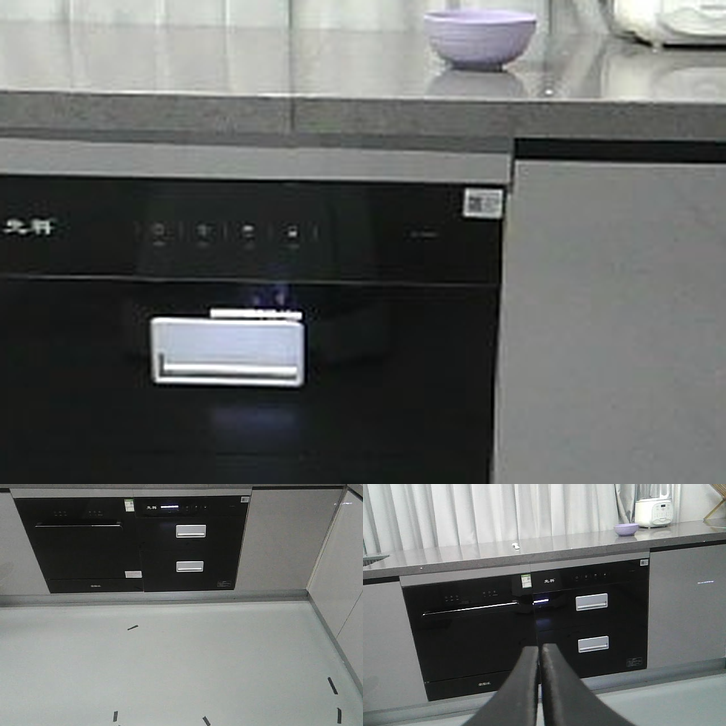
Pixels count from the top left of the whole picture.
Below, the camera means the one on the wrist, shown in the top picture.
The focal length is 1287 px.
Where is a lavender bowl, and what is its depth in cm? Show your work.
Pixel: (480, 37)
Edge pixels: (430, 40), (529, 40)
Span in pixels = 529 - 430 = 99 px
Physical span ≈ 11.2 cm
Depth = focal length · physical span / span in pixels = 1287 · 11.2 / 99 = 145.6 cm
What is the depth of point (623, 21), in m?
1.78
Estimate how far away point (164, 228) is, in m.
1.36
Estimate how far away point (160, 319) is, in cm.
139.4
